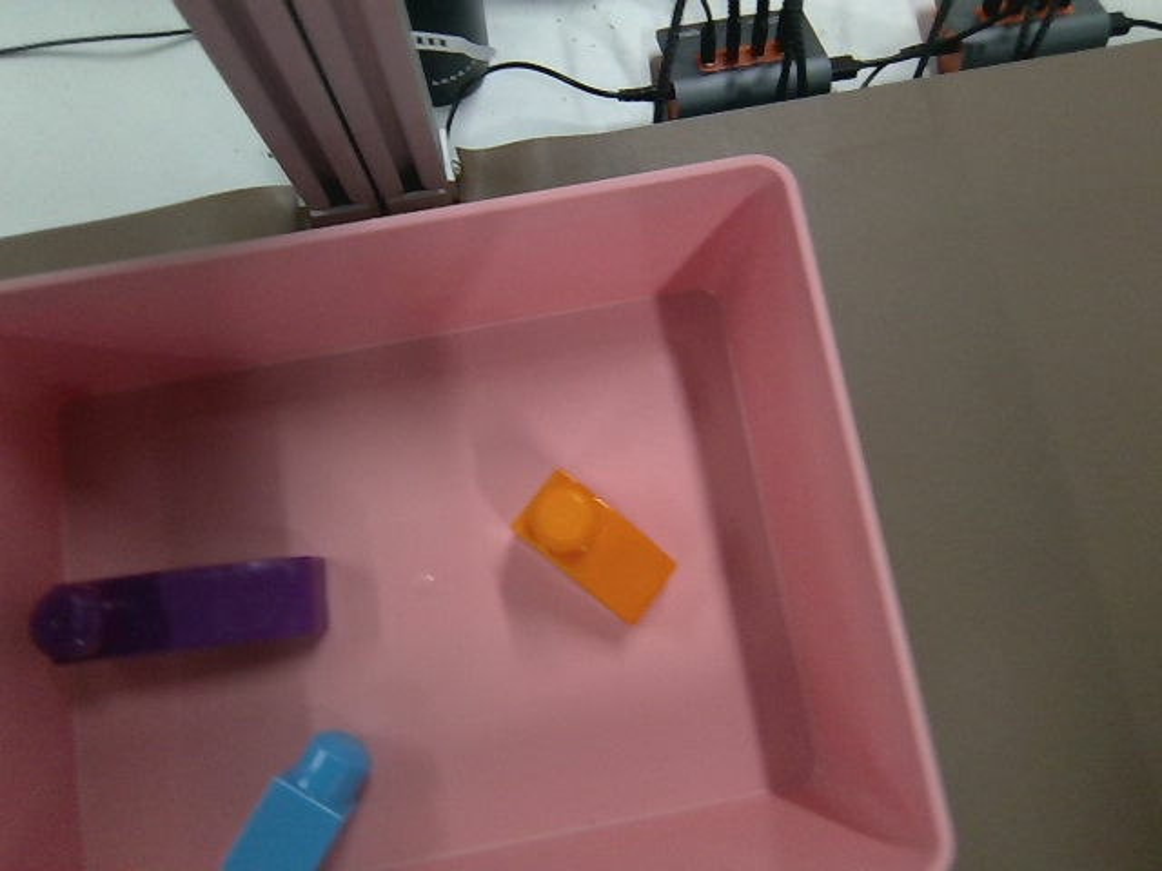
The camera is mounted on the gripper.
Which way, left or right, should the shallow pink plastic tray at (356,394) be dragged across the image to reach the orange block at (578,534)? Format: JSON Answer: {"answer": "right"}
Vertically in the image, from the shallow pink plastic tray at (356,394) to the orange block at (578,534): up or down? Format: JSON Answer: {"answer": "down"}
Is the orange block at (578,534) too wide for fingers limited to a 0.02m opening? Format: JSON Answer: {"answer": true}
